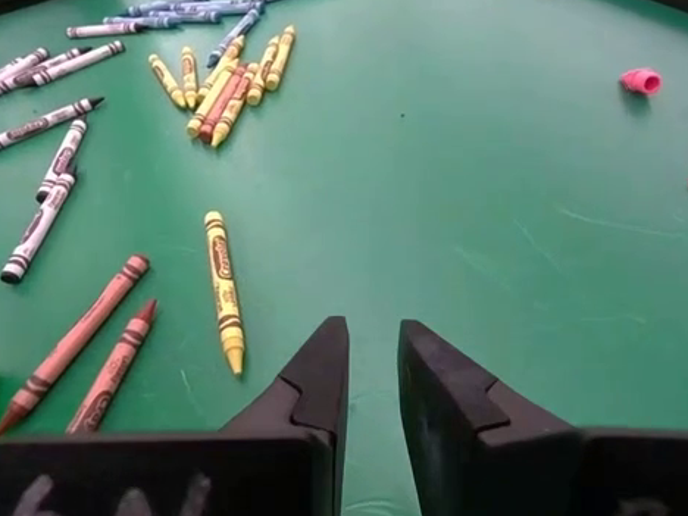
Would a move to the left bring the gripper in line with the crayons at (221, 284)? Answer yes or no.
Answer: yes
If the end effector travels 14 centimetres straight along where it's pointed, does it stop short of the crayons at (221, 284)? Answer yes or no.
Answer: no
